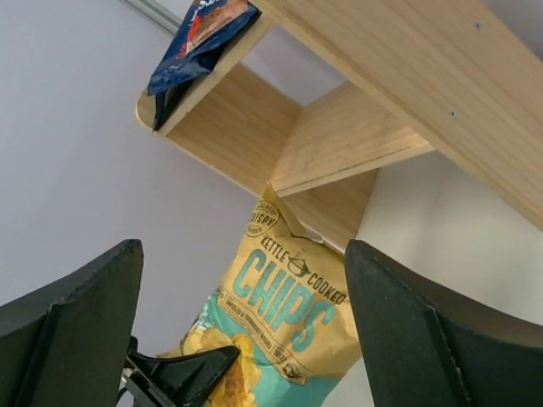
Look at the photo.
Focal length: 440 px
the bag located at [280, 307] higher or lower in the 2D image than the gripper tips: Lower
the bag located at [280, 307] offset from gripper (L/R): Right by 3 cm
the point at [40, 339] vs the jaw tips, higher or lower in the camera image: Lower
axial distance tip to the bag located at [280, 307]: 10 cm
